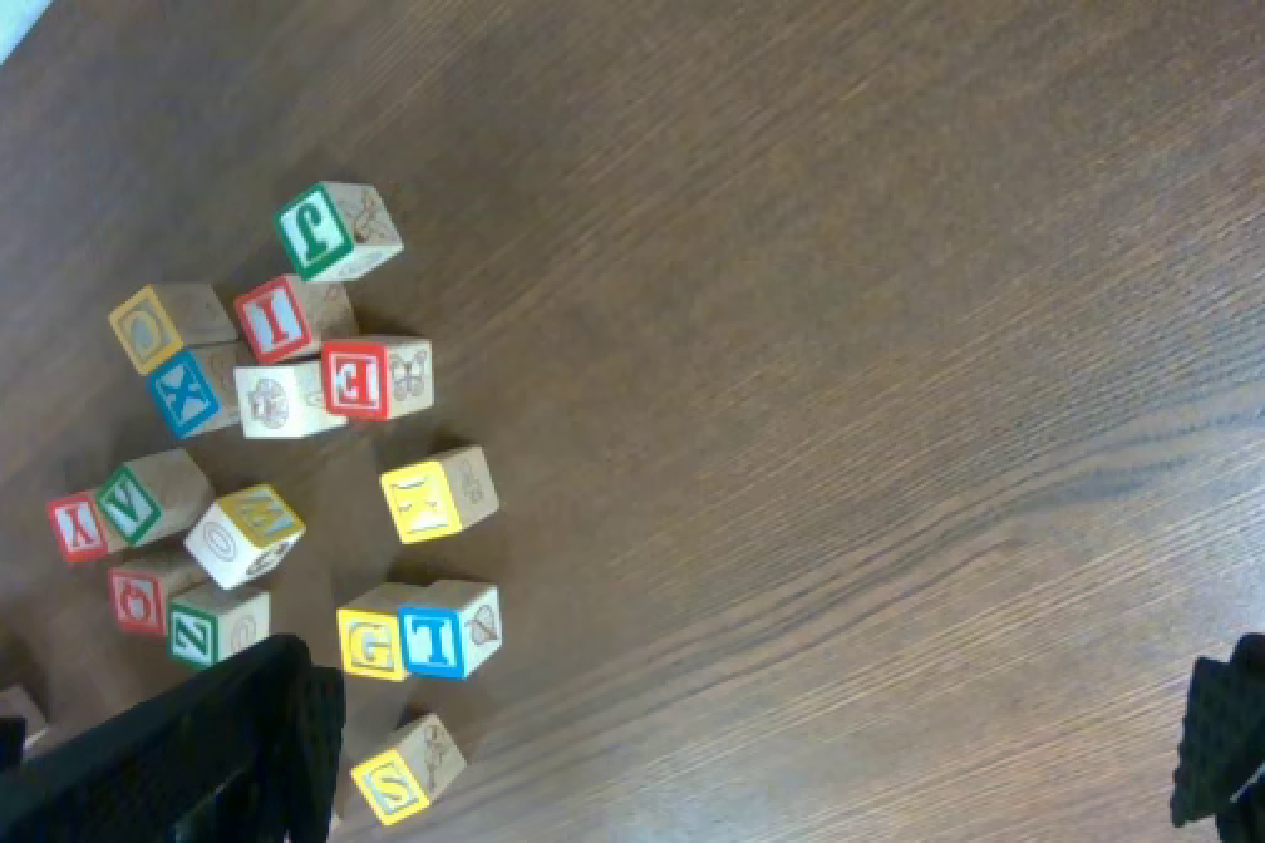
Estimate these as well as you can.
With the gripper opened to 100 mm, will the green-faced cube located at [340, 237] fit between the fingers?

yes

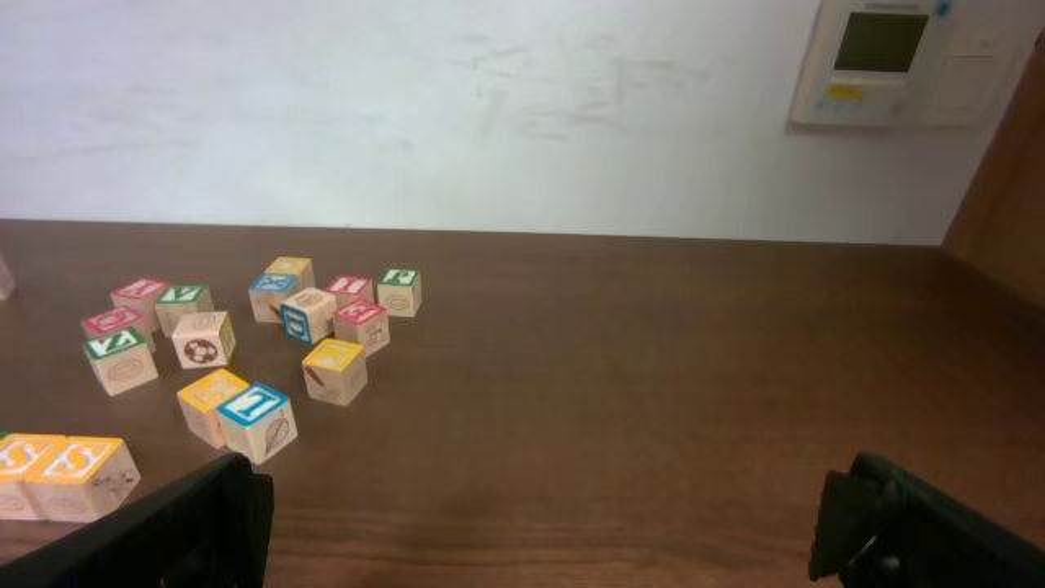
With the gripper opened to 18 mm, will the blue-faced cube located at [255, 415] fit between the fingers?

no

